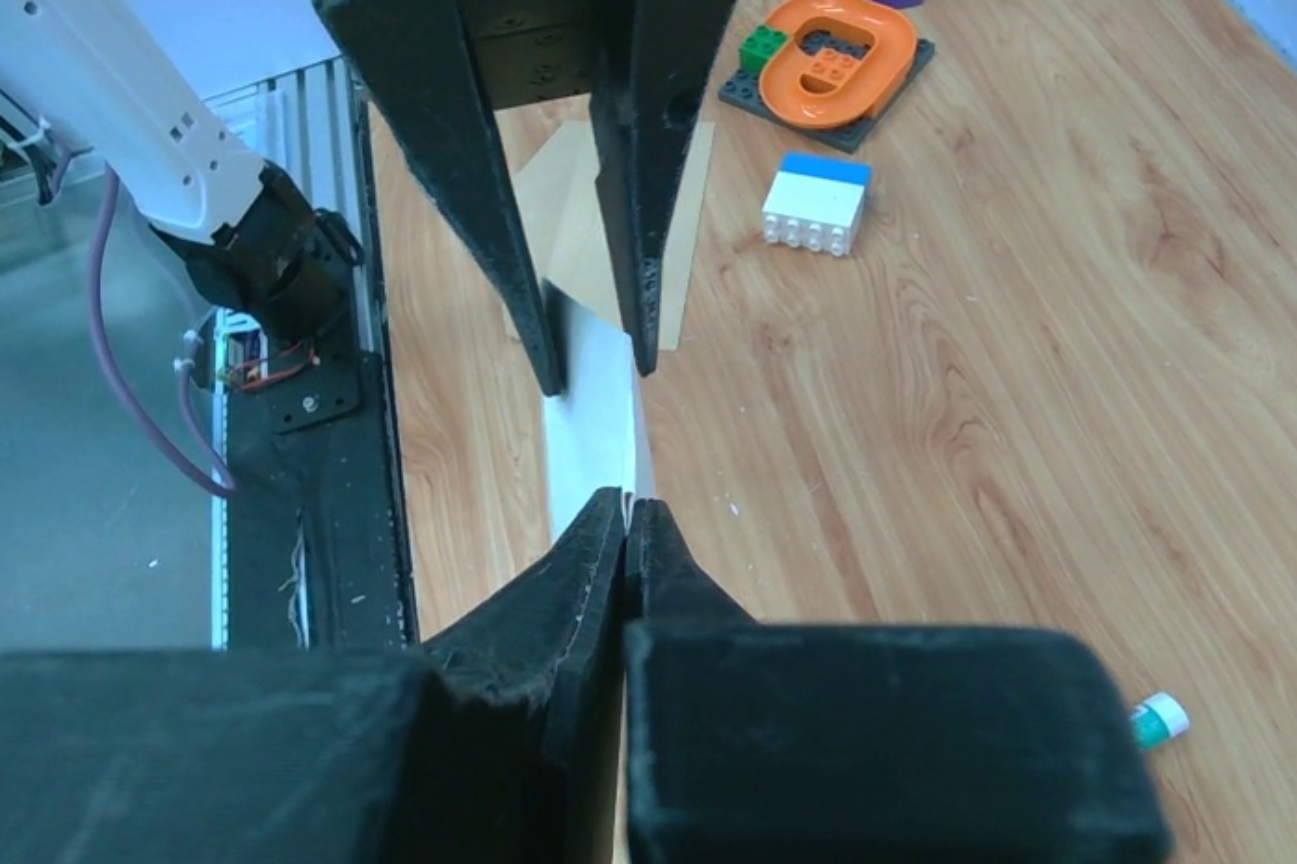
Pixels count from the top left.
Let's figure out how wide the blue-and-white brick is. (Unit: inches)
Approx. 2.6 inches.
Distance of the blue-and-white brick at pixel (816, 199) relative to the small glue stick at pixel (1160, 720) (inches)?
Approx. 14.8 inches.
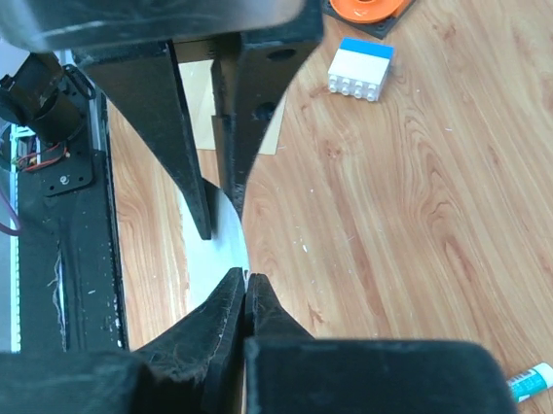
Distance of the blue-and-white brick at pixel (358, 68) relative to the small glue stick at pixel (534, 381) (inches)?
Approx. 14.7 inches.
